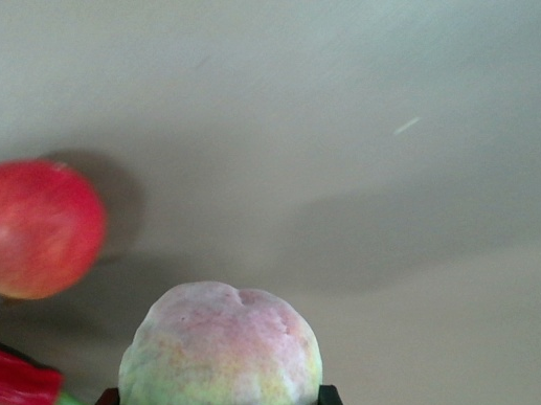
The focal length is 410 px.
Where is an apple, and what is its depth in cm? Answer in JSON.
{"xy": [220, 370], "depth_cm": 12.5}
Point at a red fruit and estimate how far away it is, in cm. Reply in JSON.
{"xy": [27, 222], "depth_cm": 19.9}
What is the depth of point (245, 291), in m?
0.156
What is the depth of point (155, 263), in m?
0.276
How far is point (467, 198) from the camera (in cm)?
26.4
